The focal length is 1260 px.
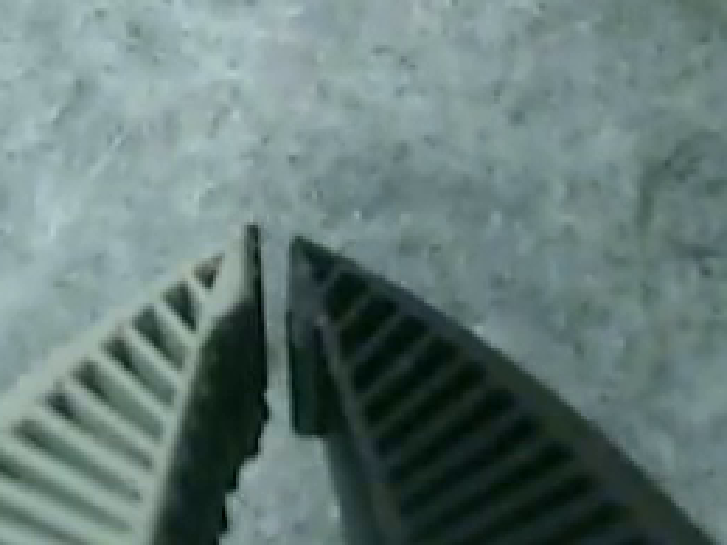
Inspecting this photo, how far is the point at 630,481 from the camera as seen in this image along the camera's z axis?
0.312 feet

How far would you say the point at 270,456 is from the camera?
0.493ft

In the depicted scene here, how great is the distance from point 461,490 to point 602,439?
1.2 cm

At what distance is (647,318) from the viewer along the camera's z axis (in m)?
0.153

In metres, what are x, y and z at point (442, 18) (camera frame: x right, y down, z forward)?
(0.010, -0.031, 0.151)

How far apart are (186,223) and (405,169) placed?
27 millimetres

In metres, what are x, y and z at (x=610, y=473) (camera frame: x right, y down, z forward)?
(0.018, 0.015, 0.096)

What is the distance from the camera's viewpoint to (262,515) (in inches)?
5.92

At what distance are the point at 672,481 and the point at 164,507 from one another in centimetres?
7.9

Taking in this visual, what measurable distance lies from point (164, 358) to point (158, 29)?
0.052 meters

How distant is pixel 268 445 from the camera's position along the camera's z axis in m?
0.151

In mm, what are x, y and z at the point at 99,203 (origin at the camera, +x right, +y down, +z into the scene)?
(-31, -8, 149)

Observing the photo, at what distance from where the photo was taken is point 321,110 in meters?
0.150

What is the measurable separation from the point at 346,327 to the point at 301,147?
3.8 centimetres

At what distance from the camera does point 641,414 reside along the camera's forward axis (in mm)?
153

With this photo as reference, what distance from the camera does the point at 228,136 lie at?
5.88 inches

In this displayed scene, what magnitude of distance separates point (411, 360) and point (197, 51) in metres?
0.056

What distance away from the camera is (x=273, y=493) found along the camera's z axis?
150mm
